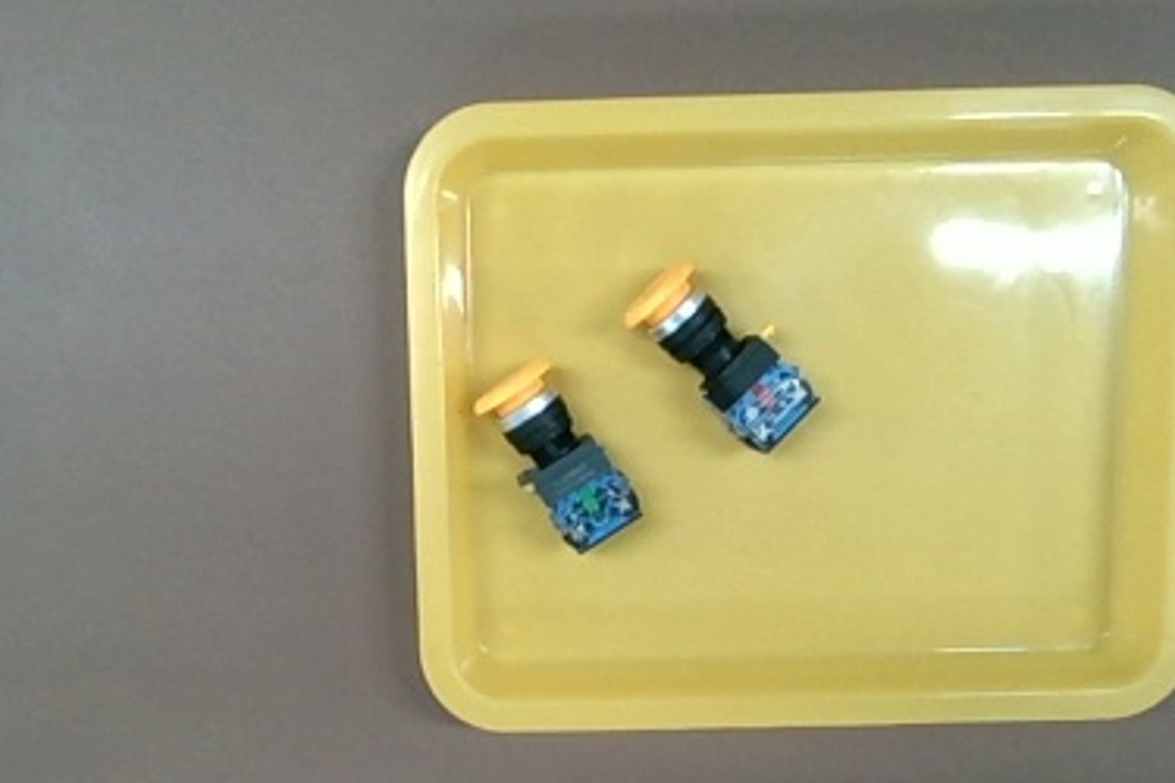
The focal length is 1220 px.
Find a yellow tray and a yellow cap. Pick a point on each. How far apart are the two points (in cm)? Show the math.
Yellow tray: at (979, 267), depth ≈ 52.7 cm
Yellow cap: at (665, 292), depth ≈ 50.0 cm
Difference in the image plane ≈ 14.2 cm
Depth difference = 52.7 - 50.0 = 2.7 cm
Total distance = sqrt(difference in the image plane^2 + depth difference^2) = sqrt(14.2^2 + 2.7^2) = 14.5 cm
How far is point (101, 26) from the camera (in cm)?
52.2
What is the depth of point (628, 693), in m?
0.534
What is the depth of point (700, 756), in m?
0.555
